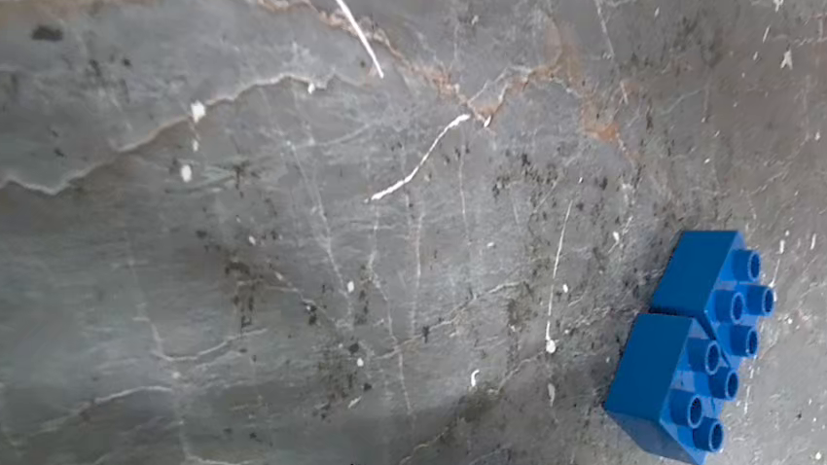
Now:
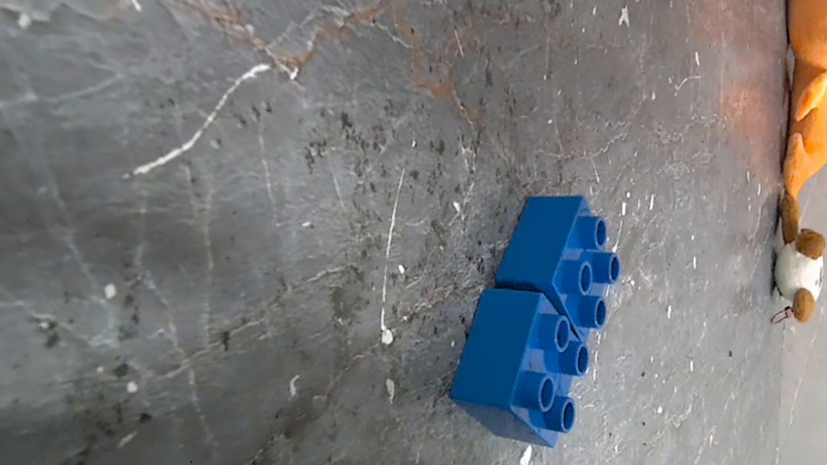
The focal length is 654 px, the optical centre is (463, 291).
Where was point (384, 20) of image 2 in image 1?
[560, 75]
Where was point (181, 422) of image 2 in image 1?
[391, 395]
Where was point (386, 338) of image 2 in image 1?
[550, 347]
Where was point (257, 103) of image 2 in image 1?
[459, 145]
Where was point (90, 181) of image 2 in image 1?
[343, 203]
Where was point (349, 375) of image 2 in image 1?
[518, 376]
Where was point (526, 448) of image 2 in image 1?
out of view
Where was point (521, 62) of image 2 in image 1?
[682, 107]
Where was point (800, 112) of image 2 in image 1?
out of view
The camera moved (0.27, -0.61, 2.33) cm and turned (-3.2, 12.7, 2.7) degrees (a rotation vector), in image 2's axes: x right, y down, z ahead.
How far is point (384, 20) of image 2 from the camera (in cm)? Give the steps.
In image 1: (560, 75)
Lens distortion: small, but non-square pixels can throw off triangulation
Depth by eye ≈ 14.4 cm
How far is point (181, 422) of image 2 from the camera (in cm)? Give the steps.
In image 1: (391, 395)
Lens distortion: small
Without the rotation = (391, 395) rotated by (3.2, -12.7, -2.7) degrees = (244, 369)
Disparity in x = 244 - 181 = 63 px
Pixels from centre = 244 - 463 = -219 px
Depth = (focal length × move right - pixels from centre × move ahead) / disparity = (654 × 0.27 - (-219) × 2.33) / 63 = (176.58 - (-510.27)) / 63 = 686.85 / 63 = 10.9 cm
